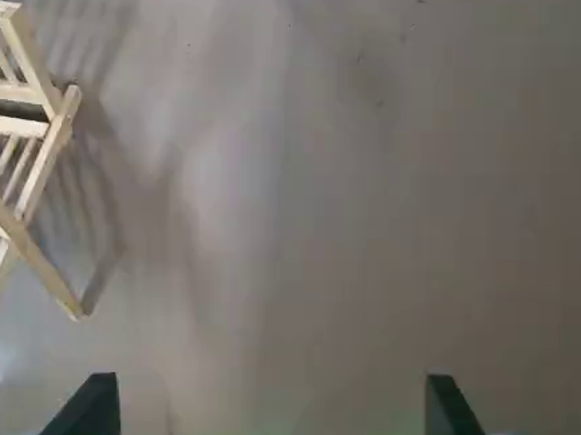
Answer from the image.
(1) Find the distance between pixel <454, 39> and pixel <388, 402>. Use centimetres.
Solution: That's roughly 45.9 cm.
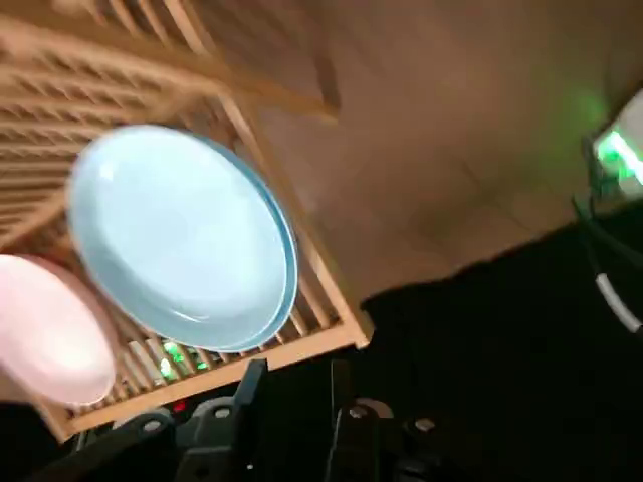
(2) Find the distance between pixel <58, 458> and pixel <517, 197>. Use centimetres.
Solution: That's roughly 91.2 cm.
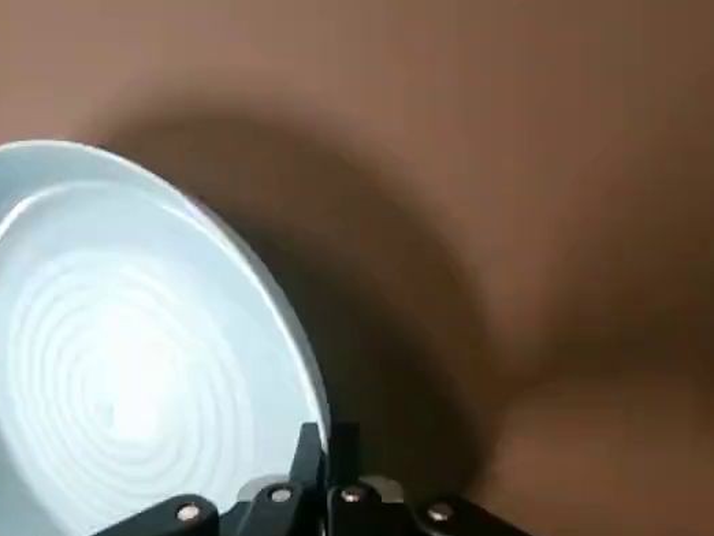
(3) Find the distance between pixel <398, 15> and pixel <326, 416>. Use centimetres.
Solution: That's roughly 10.6 cm.
